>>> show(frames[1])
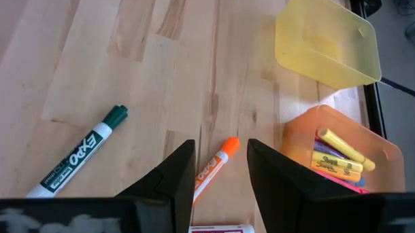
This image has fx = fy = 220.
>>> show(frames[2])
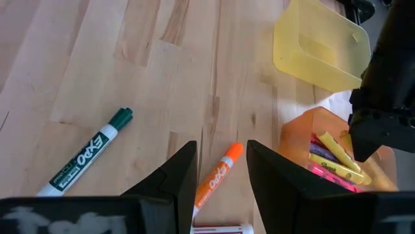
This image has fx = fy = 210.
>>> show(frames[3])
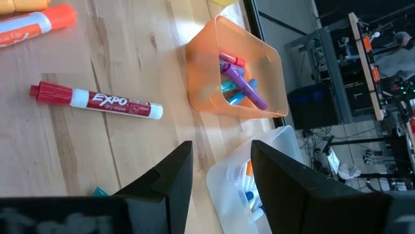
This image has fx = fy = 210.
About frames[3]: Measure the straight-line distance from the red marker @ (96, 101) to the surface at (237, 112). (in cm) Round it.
19

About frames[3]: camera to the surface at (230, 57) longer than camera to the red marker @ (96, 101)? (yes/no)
Yes.

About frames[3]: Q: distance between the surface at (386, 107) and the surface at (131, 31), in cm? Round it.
313

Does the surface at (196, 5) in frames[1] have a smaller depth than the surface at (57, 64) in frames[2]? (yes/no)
No.

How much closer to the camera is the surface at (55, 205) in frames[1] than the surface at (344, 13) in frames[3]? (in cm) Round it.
338

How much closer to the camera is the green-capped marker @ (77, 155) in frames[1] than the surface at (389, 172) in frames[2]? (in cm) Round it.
13

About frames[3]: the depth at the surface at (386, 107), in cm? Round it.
246

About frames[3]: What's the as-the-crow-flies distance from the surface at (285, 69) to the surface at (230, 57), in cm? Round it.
251

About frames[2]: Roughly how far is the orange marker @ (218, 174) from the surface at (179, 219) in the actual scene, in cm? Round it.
22

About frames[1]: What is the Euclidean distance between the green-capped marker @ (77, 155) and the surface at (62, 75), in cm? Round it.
9

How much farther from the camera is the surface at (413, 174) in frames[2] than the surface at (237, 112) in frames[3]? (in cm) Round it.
16

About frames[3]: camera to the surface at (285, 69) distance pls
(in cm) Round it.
264

